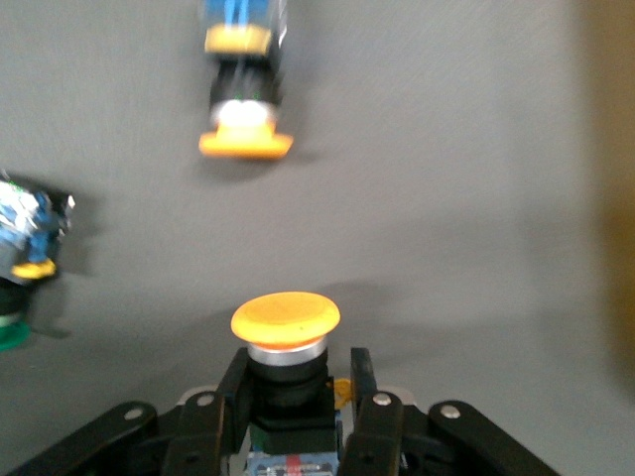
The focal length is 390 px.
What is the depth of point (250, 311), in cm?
13.7
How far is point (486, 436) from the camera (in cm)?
9.7
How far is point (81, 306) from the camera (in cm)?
19.6
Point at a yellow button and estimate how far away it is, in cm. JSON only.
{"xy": [290, 319], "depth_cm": 13.1}
